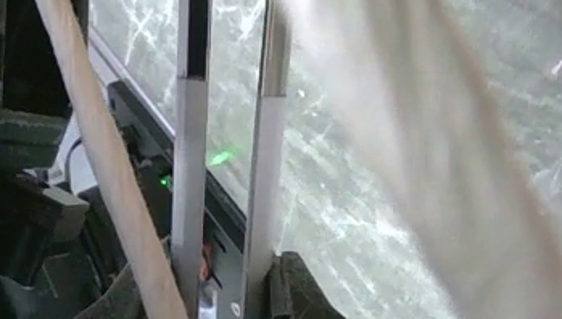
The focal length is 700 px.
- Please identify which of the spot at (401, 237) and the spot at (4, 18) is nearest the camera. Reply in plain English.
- Pretty sure it's the spot at (4, 18).
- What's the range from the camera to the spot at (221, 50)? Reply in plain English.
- Roughly 36.3 centimeters from the viewpoint.
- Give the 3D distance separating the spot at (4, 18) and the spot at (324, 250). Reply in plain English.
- 25.7 centimeters
